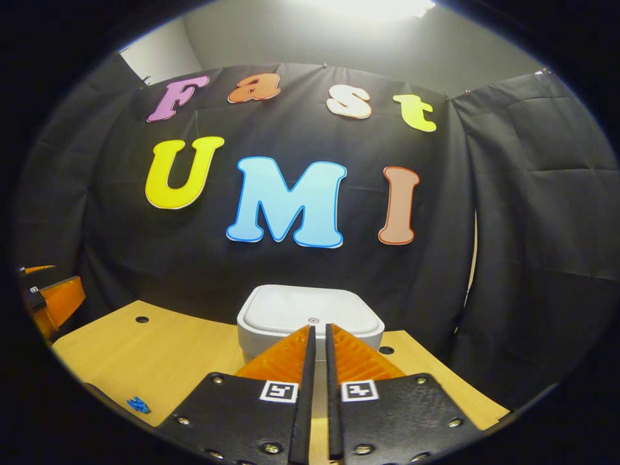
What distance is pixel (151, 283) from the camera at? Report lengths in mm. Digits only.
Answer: 582
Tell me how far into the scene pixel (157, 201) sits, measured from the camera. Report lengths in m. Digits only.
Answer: 0.561
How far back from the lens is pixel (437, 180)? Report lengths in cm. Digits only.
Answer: 66.1
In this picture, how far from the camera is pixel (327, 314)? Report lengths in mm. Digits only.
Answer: 272
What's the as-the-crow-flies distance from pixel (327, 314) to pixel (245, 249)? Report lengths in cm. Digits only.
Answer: 39.6
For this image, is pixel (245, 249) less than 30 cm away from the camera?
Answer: No.
